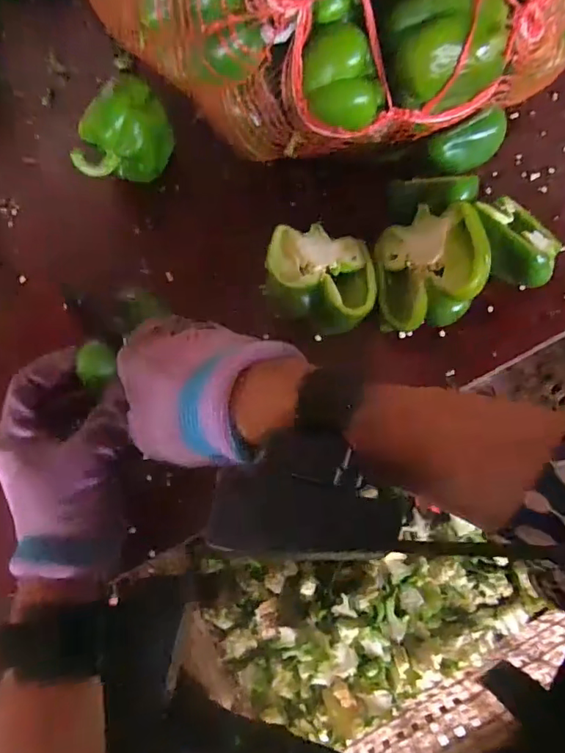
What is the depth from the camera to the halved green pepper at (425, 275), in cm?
37.2
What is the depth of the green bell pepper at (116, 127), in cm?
42.9
